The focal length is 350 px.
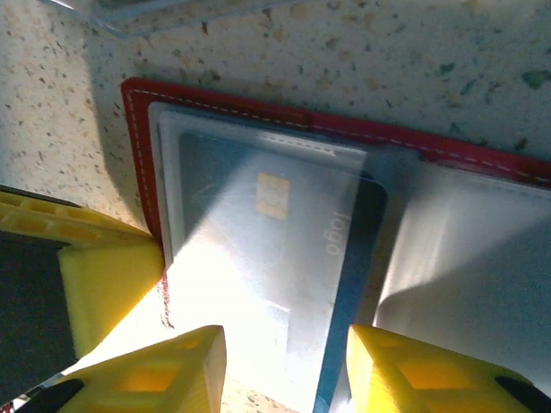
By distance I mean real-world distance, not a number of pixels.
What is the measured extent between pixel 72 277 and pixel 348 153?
0.260 ft

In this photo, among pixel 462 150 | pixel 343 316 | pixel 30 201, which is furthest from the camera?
pixel 30 201

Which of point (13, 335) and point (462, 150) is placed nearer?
point (462, 150)

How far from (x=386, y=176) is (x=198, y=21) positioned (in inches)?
2.35

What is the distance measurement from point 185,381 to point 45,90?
119 mm

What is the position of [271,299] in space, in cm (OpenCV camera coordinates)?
(-0.1, 2.7, 10.0)

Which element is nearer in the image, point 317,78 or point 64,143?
point 317,78

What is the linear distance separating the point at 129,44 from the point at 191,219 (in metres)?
0.053

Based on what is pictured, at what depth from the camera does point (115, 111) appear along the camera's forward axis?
4.52 inches

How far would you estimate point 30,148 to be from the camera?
5.89 inches

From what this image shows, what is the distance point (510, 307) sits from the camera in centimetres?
7.8

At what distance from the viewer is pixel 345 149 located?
7.2cm

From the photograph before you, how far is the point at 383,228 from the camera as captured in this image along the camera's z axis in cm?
7.6

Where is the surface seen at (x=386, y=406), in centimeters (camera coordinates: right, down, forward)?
(2.0, 3.5, 6.0)

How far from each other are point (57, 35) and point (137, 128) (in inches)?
1.65

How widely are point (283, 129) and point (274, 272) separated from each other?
38 mm

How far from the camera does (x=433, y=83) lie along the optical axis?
0.225 feet

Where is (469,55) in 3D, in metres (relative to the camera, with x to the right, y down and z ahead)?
(0.036, -0.028, 0.064)

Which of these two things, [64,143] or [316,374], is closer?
[316,374]

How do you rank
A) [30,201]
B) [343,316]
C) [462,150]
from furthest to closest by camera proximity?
1. [30,201]
2. [343,316]
3. [462,150]

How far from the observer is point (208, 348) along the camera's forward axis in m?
0.076

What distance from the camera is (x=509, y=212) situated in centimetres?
7.0

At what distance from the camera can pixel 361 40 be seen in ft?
0.234
